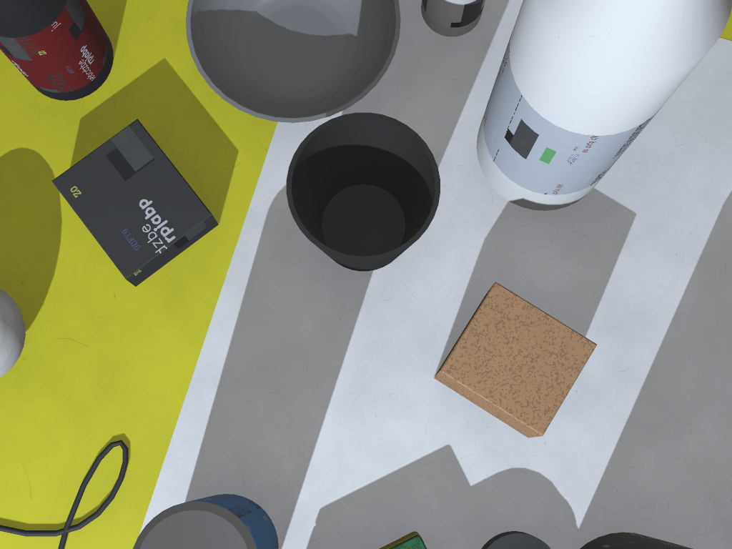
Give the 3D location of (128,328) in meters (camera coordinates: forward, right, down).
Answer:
(0.643, -0.155, 0.035)

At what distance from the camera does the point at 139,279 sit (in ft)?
2.101

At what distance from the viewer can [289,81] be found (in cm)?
67.0

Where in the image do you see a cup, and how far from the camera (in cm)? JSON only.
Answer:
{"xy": [363, 189], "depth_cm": 65.6}

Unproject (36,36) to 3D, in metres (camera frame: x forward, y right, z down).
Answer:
(0.575, -0.192, -0.139)

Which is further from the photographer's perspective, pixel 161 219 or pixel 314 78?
pixel 314 78

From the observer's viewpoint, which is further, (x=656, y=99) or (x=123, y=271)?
(x=123, y=271)

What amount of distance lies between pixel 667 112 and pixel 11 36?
0.421 meters

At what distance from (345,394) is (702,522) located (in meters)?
0.238

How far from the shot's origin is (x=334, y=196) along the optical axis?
0.655m

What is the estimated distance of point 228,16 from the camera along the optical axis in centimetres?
66.8

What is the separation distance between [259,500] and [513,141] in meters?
0.272

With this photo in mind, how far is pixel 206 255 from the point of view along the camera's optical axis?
0.652 m

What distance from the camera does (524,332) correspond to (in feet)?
1.930

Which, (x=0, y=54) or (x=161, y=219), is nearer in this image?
(x=161, y=219)

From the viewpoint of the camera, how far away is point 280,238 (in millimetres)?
654

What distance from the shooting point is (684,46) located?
1.376 feet

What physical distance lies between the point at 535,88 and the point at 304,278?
0.224 metres
